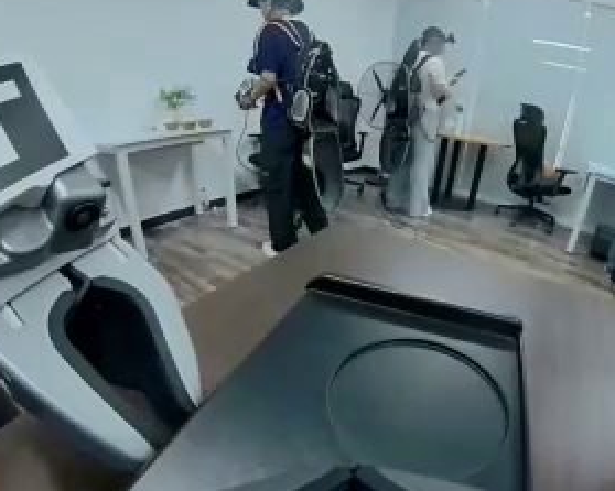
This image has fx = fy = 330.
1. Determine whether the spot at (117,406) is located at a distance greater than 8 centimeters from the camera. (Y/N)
Y.
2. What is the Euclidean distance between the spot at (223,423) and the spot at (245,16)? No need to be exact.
326 centimeters.
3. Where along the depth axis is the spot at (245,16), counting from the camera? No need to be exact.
264 centimeters.
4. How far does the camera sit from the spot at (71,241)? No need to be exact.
15 centimeters.
